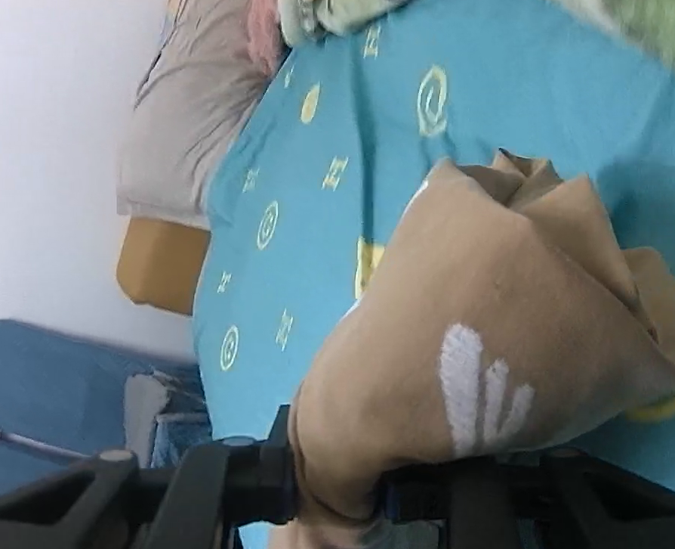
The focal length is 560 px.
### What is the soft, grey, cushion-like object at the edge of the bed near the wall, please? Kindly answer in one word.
Pillow

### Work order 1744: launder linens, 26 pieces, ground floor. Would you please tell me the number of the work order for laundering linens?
The work order number is 1744.

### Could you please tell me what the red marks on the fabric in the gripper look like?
The marks on the fabric are white rather than red, and they look like a few rounded strokes side by side.

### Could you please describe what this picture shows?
A black gripper is holding a bunched-up piece of brown fabric with white marks over a bed covered by a patterned teal sheet, with a pillow near the wall.

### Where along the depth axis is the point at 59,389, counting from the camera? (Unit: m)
1.382 m

